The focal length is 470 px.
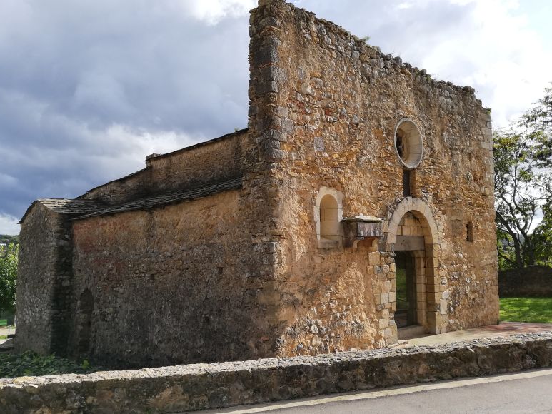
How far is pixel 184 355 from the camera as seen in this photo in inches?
348

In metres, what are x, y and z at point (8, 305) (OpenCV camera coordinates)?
(-17.43, 6.39, 30.22)

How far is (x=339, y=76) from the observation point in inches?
360

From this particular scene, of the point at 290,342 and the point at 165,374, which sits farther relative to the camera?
the point at 290,342

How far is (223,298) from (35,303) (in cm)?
788

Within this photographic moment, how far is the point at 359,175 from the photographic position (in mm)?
9332

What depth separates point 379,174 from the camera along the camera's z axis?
32.4ft

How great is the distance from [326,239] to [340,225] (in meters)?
0.41

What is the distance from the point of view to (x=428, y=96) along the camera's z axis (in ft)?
37.9

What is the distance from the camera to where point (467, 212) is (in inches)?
491

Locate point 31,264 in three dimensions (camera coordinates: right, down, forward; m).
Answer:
(-7.33, 1.73, 13.95)

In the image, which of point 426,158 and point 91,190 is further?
point 91,190

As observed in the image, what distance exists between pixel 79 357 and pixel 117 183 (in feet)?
16.3

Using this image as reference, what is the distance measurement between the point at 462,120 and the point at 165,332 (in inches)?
364

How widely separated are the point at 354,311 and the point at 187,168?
20.2 feet

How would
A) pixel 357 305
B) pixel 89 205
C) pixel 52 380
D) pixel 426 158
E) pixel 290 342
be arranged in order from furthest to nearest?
1. pixel 89 205
2. pixel 426 158
3. pixel 357 305
4. pixel 290 342
5. pixel 52 380

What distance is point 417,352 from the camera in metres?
5.46

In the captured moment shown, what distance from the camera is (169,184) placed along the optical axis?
43.1ft

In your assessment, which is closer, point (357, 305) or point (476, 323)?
point (357, 305)

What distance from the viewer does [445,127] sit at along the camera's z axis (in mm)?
11981

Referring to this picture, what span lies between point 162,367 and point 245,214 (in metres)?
3.65

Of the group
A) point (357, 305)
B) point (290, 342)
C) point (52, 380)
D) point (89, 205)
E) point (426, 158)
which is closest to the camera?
point (52, 380)

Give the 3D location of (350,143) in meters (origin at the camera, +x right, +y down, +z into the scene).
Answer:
(1.46, -1.26, 9.20)
